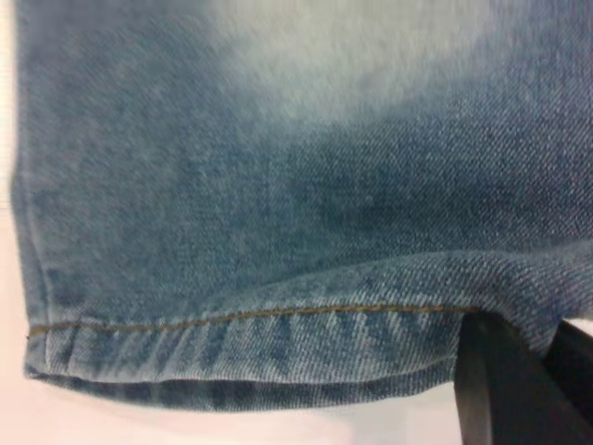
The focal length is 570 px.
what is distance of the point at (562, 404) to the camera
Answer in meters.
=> That's 0.090 meters.
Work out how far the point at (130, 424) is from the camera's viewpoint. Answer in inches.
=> Around 8.2 inches.
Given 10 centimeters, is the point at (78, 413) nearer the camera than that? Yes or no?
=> no
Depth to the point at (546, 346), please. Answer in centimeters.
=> Around 10.9 centimeters.
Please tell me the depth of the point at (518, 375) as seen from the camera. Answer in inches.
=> Roughly 3.9 inches.
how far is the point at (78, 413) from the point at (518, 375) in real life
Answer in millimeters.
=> I get 168 millimeters.
